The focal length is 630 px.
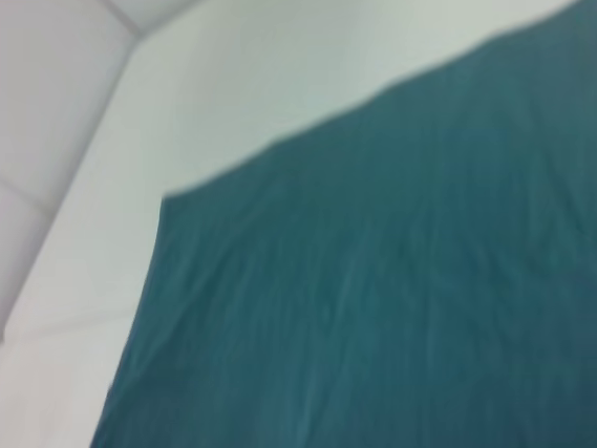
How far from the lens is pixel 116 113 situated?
1.095 meters

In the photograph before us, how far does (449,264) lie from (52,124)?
32.78 inches

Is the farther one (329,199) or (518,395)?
(329,199)

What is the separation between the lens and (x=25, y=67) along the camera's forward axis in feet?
3.436

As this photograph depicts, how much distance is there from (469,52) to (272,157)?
23.3 centimetres

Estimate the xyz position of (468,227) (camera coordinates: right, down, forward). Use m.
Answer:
(0.122, 0.002, 0.455)

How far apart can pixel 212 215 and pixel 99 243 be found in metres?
0.233

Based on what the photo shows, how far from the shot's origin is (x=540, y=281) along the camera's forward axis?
394 mm

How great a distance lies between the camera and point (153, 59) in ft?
3.683

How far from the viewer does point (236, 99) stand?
821 mm

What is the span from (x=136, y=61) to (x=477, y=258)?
2.975 ft

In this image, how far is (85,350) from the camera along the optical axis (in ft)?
2.368

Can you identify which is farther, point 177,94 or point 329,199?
point 177,94

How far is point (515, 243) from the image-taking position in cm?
42.1

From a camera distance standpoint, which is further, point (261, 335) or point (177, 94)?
point (177, 94)

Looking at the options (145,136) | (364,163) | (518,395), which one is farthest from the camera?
(145,136)

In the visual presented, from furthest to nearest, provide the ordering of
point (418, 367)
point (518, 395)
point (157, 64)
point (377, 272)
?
point (157, 64)
point (377, 272)
point (418, 367)
point (518, 395)

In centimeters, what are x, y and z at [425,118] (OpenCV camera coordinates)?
(11.1, -9.3, 55.1)

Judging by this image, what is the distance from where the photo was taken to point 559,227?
0.406 m

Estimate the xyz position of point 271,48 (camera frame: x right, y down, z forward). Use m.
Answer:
(-0.036, -0.229, 0.830)

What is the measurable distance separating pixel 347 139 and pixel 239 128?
7.96 inches

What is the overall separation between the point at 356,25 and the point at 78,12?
2.076 ft

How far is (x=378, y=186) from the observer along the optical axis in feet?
1.787
